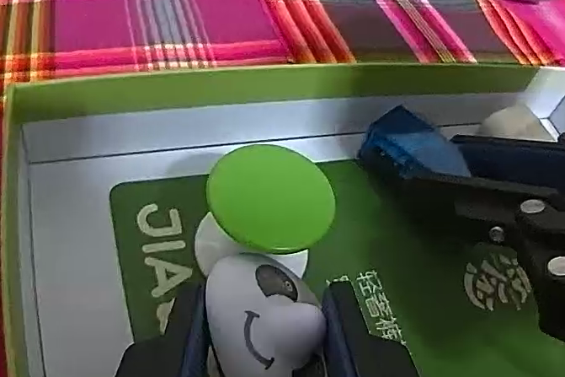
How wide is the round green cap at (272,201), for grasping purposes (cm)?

3.3 centimeters.

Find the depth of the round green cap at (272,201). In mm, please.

129 millimeters.

